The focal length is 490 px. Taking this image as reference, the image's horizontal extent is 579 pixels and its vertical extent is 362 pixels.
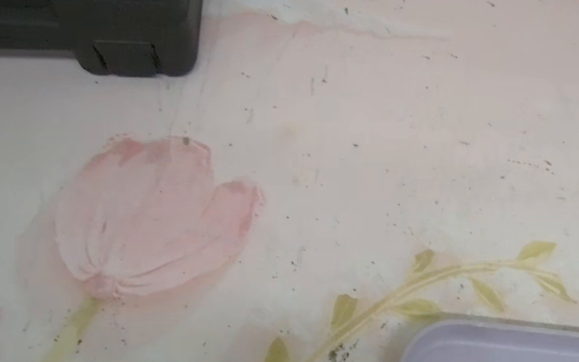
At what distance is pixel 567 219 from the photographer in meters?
0.297

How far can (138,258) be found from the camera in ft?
0.985

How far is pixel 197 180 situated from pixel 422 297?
15.6 cm

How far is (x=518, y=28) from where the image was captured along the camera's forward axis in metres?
0.408

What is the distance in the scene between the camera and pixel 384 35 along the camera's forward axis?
40.8 cm

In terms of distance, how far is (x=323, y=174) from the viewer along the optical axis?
1.078ft

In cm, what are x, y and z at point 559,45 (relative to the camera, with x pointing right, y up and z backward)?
(22.9, 10.9, -39.8)

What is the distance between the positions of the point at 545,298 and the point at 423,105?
0.528ft

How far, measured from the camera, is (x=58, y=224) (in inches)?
12.46

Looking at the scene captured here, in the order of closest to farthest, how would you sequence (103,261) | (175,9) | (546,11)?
(103,261), (175,9), (546,11)

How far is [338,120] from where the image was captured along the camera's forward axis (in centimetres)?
35.6

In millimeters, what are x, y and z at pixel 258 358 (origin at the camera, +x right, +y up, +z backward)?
(-15, -88, -260)

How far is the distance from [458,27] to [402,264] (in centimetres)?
22.0

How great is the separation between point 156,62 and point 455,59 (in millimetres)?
217

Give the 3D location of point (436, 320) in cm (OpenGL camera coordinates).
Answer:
(8.4, -7.4, -26.3)

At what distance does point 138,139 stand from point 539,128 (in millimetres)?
277

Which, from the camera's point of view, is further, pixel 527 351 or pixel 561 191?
pixel 561 191

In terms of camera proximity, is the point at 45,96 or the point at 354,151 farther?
the point at 45,96

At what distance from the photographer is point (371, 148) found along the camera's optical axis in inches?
13.38

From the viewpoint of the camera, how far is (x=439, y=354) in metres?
0.249

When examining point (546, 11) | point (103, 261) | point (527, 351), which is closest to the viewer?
point (527, 351)

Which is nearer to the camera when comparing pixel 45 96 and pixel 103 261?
pixel 103 261

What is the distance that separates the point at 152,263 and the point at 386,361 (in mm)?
141
